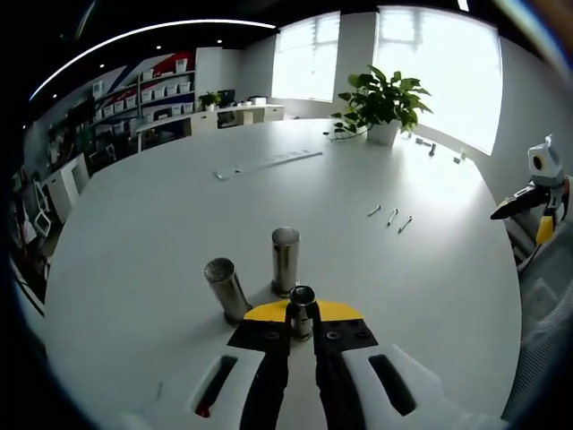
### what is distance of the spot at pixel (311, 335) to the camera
In camera coordinates, the spot at pixel (311, 335) has a depth of 13.0 centimetres.

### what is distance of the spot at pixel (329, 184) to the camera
In camera coordinates, the spot at pixel (329, 184) has a depth of 35.0 centimetres.

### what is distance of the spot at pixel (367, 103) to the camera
In camera coordinates, the spot at pixel (367, 103) has a depth of 63.0 centimetres.

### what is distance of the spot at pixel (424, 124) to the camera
In camera coordinates, the spot at pixel (424, 124) has a depth of 175.1 centimetres.

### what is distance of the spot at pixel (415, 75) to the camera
In camera coordinates, the spot at pixel (415, 75) has a depth of 151.0 centimetres.

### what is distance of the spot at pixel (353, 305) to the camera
In camera coordinates, the spot at pixel (353, 305) has a depth of 15.6 centimetres.

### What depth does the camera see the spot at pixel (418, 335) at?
From the lens, the spot at pixel (418, 335) is about 12.5 centimetres away.

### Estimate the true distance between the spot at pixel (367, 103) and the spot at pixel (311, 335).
The direct distance between the spot at pixel (367, 103) and the spot at pixel (311, 335) works out to 79.7 centimetres.

